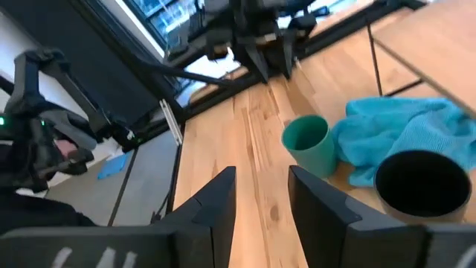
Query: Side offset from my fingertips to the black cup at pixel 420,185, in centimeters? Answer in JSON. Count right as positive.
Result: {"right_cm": 19.6}
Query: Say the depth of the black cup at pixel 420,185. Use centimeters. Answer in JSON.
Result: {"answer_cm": 27.4}
